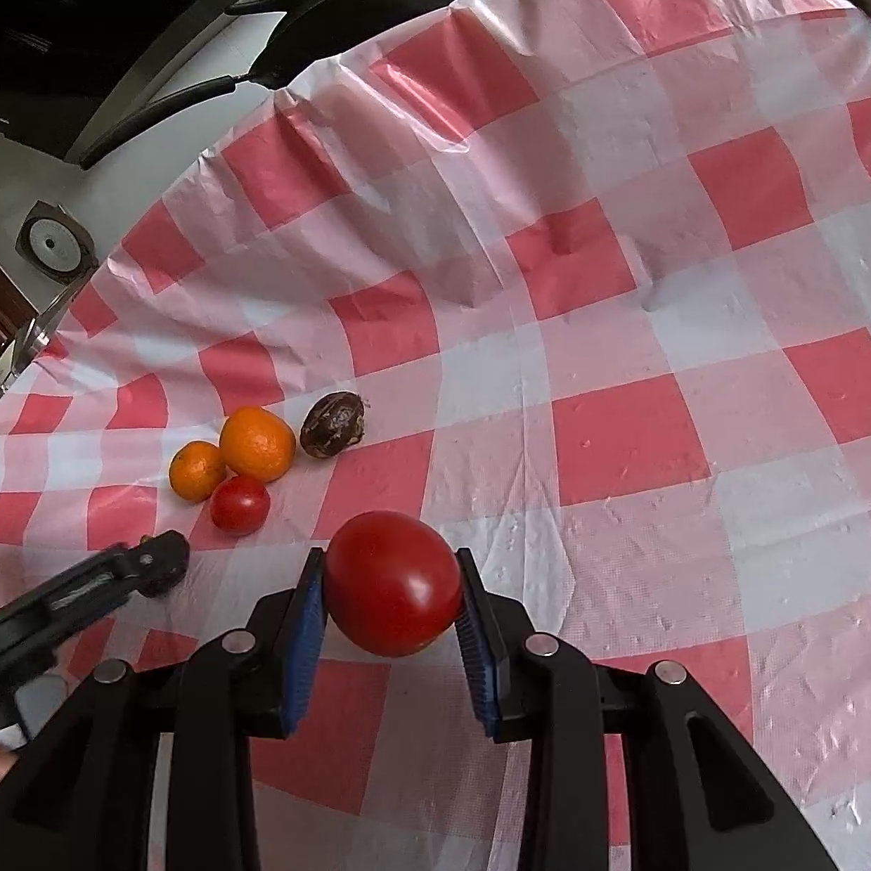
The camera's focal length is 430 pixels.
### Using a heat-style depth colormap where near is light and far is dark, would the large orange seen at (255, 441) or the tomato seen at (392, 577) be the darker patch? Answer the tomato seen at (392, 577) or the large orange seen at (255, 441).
the large orange

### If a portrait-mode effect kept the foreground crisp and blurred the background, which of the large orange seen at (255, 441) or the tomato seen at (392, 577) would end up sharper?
the tomato

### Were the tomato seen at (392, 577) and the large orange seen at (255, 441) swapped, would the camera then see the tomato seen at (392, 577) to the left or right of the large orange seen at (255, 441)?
left

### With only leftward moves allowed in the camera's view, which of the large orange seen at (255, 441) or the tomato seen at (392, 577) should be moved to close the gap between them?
the tomato

